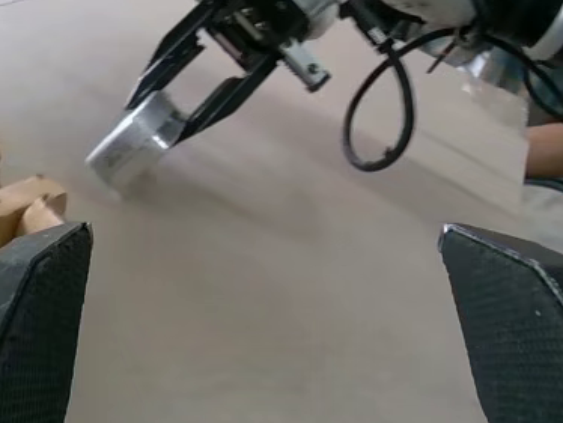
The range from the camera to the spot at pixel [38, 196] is 208mm.
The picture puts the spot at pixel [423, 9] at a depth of 343mm.
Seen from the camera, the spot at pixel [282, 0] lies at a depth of 289mm.
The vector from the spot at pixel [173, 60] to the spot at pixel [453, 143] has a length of 281mm.
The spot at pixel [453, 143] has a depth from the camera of 503mm.
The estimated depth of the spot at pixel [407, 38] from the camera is 374mm.
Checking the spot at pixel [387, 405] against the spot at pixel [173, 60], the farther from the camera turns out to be the spot at pixel [173, 60].
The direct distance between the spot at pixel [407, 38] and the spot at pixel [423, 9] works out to 32mm.
